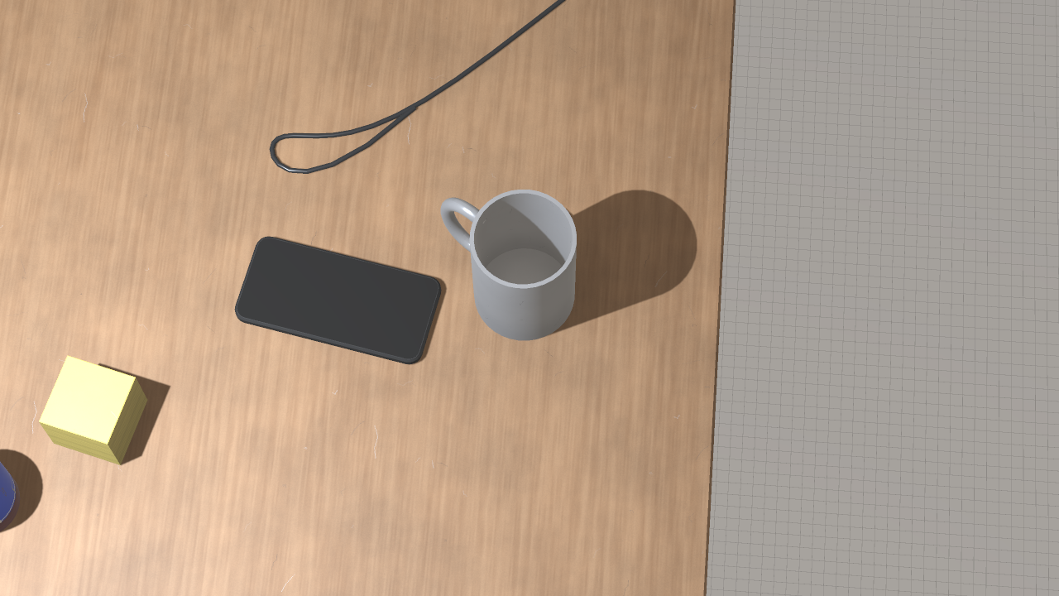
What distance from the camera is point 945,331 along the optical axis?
2356 mm

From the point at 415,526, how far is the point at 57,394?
0.27 meters

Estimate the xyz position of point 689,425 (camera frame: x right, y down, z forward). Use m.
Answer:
(0.116, 0.093, 1.616)

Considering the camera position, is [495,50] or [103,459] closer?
[103,459]

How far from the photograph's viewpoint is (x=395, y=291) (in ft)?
5.40

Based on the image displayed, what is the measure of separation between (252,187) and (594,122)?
0.870 ft

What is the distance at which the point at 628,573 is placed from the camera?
1.58 meters

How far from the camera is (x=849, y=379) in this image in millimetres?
2338

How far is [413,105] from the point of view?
1.71 m

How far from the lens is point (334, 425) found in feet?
5.31

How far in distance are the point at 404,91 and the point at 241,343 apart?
237mm

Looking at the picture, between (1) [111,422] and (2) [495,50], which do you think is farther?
(2) [495,50]

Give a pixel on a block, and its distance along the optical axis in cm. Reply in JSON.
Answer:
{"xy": [93, 410], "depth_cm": 156.8}

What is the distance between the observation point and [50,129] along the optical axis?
170.5 cm

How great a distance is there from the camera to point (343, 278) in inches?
64.98

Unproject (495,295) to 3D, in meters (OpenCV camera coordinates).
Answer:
(-0.024, -0.001, 1.571)

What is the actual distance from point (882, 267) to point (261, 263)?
36.59 inches

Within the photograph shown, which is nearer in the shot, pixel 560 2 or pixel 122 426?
pixel 122 426
